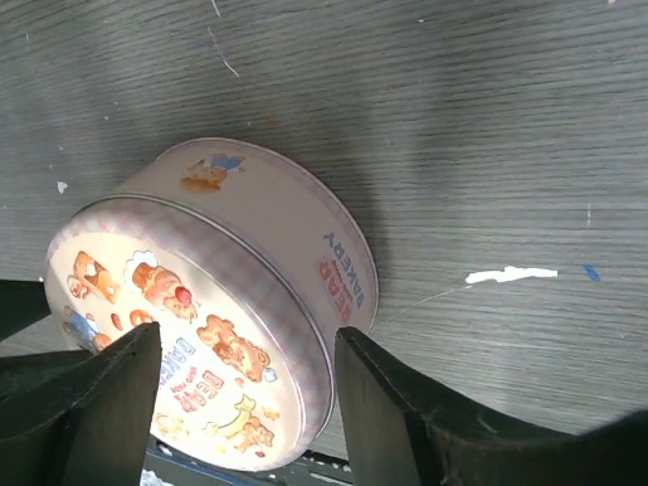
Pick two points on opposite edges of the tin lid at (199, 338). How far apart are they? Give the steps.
True size ≈ 12.1 cm
Edge pixels: (82, 211), (303, 449)
Size in the image = sqrt((303 - 82)^2 + (449 - 211)^2) = 325 px
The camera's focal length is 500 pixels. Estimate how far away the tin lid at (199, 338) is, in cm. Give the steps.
Depth = focal length * true size / size in the image = 500 * 12.1 / 325 = 18.6 cm
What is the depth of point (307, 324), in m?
0.16
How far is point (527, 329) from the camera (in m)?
0.19
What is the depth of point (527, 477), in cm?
4.8
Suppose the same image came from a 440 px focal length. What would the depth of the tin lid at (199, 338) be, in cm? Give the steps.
Depth = focal length * true size / size in the image = 440 * 12.1 / 325 = 16.4 cm
